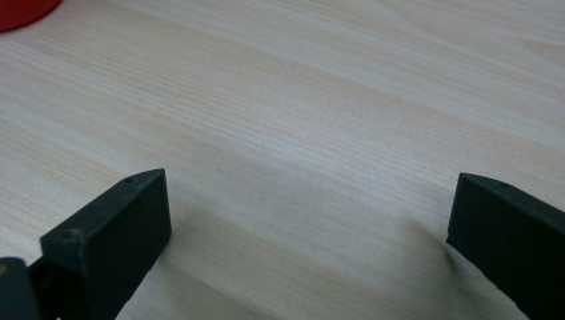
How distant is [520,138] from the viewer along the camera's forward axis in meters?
0.120

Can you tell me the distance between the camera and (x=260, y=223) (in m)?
0.099

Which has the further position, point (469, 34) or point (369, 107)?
point (469, 34)

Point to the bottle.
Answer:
[24, 11]

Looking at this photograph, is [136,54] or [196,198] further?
[136,54]

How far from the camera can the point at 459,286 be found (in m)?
0.092

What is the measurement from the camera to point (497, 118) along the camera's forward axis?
125 millimetres

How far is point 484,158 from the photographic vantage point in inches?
4.52

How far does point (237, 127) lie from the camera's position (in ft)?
0.387

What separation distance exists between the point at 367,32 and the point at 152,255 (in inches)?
5.53

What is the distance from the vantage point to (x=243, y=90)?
12.8 cm

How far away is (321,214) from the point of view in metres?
0.102

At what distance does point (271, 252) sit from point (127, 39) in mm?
124

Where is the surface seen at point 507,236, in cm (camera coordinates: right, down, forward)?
(5.2, 1.8, 6.7)

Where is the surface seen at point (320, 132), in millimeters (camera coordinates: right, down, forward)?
(16, -11, 118)

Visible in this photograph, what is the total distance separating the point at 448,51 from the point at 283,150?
102mm

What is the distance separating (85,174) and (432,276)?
0.126 metres
